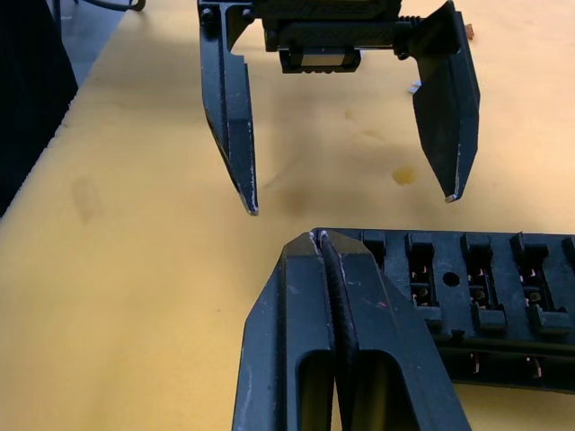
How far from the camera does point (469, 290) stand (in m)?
0.105

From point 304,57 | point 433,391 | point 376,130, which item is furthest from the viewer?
point 376,130

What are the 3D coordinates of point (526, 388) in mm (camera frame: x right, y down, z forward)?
(72, 52, 102)

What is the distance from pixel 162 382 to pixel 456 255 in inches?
4.10

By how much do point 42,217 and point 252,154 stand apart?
0.108 m

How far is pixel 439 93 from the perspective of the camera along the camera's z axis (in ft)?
0.443

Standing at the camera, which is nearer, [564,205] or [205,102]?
[205,102]

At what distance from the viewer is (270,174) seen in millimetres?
170

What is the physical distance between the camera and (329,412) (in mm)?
62

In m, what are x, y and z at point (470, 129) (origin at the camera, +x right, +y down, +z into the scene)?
(0.068, -0.031, 0.127)

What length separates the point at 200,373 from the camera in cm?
11.5

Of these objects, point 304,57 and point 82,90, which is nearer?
point 304,57

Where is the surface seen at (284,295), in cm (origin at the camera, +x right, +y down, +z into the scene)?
(0.0, 1.6, 6.9)

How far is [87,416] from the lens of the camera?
107 mm

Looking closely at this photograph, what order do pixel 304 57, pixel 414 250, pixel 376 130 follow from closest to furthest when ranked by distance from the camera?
pixel 414 250, pixel 304 57, pixel 376 130

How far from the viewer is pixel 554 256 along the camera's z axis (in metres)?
0.105

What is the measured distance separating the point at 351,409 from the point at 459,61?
0.417ft

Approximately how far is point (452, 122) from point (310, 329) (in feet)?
0.346

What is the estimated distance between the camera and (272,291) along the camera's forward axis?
0.073 meters

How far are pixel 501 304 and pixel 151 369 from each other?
11.2 cm

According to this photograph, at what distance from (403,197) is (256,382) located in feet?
0.406

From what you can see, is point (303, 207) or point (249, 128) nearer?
point (249, 128)

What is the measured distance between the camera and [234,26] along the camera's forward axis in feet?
0.441
